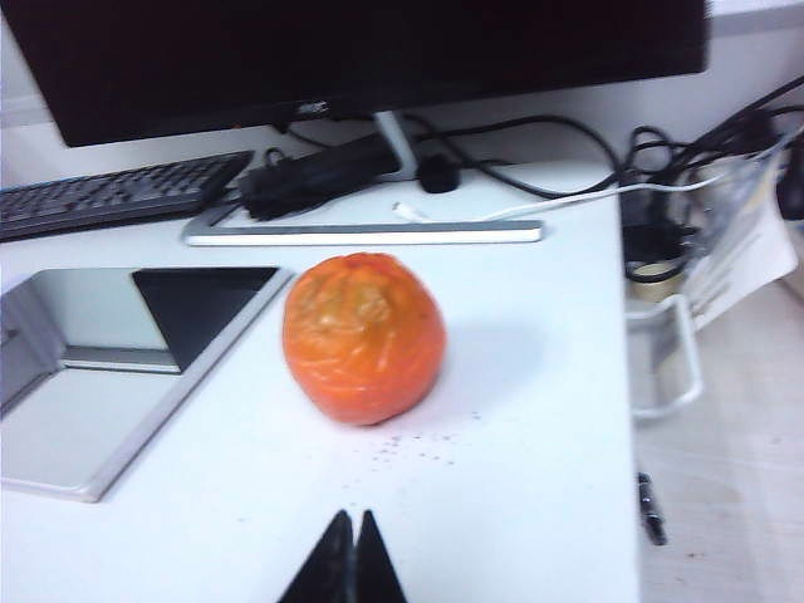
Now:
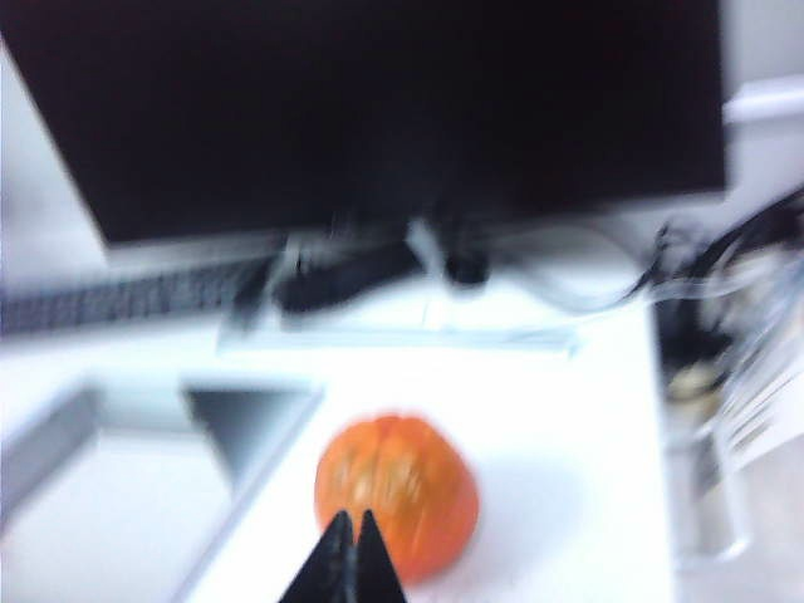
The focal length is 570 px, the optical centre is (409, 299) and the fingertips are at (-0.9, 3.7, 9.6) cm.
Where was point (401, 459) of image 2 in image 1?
[370, 284]
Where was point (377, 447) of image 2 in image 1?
[345, 276]
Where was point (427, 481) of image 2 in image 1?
[396, 305]
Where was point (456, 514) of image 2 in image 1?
[424, 342]
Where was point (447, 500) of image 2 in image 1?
[417, 325]
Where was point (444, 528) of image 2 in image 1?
[412, 351]
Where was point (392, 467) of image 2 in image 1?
[361, 289]
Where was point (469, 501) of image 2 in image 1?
[437, 336]
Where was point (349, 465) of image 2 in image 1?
[317, 292]
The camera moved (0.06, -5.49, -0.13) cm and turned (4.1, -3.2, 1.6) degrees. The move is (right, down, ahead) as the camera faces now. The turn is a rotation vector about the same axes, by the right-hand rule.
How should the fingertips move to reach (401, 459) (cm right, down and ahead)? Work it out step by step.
Same point in image 1: (370, 284)
Lens distortion: small
Without the rotation = (370, 284) rotated by (-4.1, 3.2, -1.6) degrees = (402, 325)
Parallax in y = 325 - 459 = -134 px
Pixels from centre = 325 - 299 = 26 px
Depth = (focal length * move down - pixels from centre * move ahead) / parallax = (570 * (-5.49) - 26 * (-0.13)) / (-134) = (-3129.3 - (-3.38)) / (-134) = -3125.92 / (-134) = 23.3 cm
Right of the camera = (x - centre x) * depth / focal length = (401 - 409) * 23.3 / 570 = -0.3 cm
Down from the camera = (y - centre y) * depth / focal length = (459 - 299) * 23.3 / 570 = 6.5 cm
Offset = (right, down, depth) - fingertips = (-0.3, 6.5, 23.3) - (-0.9, 3.7, 9.6) = (0.6, 2.8, 13.7) cm
Between the fingers? no
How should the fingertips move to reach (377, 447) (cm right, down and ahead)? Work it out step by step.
Same point in image 1: (345, 276)
Lens distortion: small
Without the rotation = (345, 276) rotated by (-4.1, 3.2, -1.6) degrees = (377, 318)
Parallax in y = 318 - 447 = -129 px
Pixels from centre = 318 - 299 = 19 px
Depth = (focal length * move down - pixels from centre * move ahead) / parallax = (570 * (-5.49) - 19 * (-0.13)) / (-129) = (-3129.3 - (-2.47)) / (-129) = -3126.83 / (-129) = 24.2 cm
Right of the camera = (x - centre x) * depth / focal length = (377 - 409) * 24.2 / 570 = -1.4 cm
Down from the camera = (y - centre y) * depth / focal length = (447 - 299) * 24.2 / 570 = 6.3 cm
Offset = (right, down, depth) - fingertips = (-1.4, 6.3, 24.2) - (-0.9, 3.7, 9.6) = (-0.5, 2.6, 14.6) cm
Between the fingers? no
